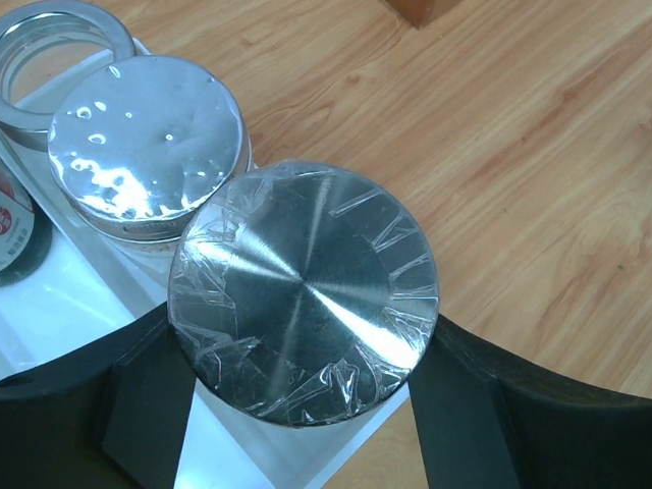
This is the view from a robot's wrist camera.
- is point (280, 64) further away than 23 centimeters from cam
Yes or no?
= Yes
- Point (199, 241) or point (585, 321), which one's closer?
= point (199, 241)
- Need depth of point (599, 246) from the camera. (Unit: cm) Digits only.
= 29.7
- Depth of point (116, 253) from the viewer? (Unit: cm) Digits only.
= 25.9
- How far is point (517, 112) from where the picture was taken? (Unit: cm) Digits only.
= 32.3
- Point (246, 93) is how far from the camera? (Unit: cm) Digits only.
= 30.7
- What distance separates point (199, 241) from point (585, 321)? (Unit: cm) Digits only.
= 26.6
